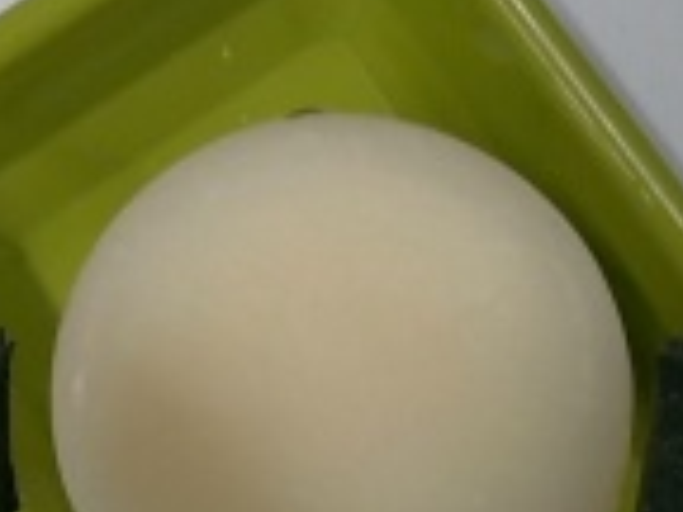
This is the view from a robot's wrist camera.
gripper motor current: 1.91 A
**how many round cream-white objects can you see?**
just one

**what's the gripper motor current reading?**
the gripper motor current is 1.91 A.

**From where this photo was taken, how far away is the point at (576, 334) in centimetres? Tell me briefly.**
Around 11.2 cm.

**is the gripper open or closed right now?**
it's open

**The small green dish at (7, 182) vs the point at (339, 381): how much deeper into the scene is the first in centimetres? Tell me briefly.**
I'd say 3.8 cm.

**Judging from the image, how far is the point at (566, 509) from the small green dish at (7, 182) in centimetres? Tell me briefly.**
Approximately 8.8 cm.

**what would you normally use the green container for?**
it's normally used for holding things.

